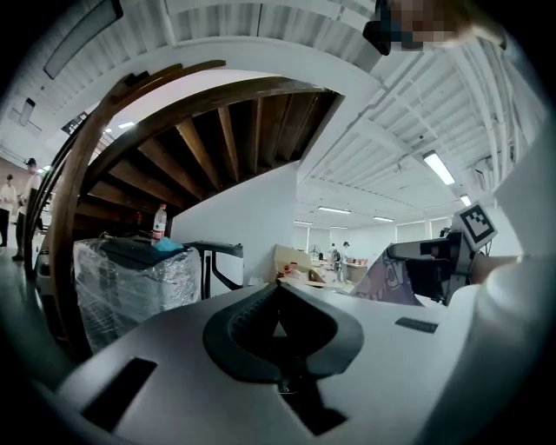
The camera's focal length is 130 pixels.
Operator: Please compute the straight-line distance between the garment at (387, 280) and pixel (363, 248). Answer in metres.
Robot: around 6.32 meters
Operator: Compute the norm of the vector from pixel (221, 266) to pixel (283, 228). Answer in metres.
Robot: around 1.03 meters
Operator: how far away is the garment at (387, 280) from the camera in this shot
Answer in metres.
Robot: around 0.17 meters
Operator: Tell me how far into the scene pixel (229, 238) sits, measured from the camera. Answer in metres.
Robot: around 1.71 meters
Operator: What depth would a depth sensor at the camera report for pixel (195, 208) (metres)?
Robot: around 1.64 meters
